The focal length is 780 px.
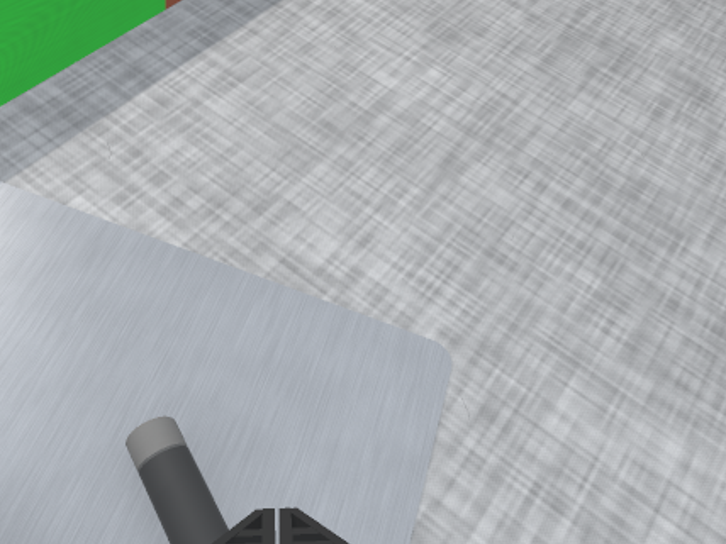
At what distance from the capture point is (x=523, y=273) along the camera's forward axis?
35.3 cm

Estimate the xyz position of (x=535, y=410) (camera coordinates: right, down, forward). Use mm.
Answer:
(67, 54, 313)

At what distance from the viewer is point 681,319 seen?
1.171 feet

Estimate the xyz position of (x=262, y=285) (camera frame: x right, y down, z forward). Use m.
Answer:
(-0.041, 0.006, 0.319)

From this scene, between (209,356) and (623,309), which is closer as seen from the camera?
(209,356)

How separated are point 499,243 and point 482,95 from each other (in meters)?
0.100

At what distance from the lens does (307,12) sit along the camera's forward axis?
0.431 m

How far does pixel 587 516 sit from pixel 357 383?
95mm

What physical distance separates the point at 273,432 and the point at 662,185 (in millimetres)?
244

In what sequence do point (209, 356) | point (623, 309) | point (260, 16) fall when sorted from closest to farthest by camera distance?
point (209, 356), point (623, 309), point (260, 16)

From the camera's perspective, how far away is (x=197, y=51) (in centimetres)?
39.4

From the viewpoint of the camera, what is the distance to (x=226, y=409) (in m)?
0.285

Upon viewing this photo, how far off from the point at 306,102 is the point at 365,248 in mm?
93

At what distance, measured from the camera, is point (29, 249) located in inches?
12.00

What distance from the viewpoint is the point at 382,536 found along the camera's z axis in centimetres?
27.1

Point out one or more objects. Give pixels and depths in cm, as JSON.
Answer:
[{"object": "marker", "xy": [175, 487], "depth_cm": 24.7}]

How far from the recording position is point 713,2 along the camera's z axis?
0.523 m
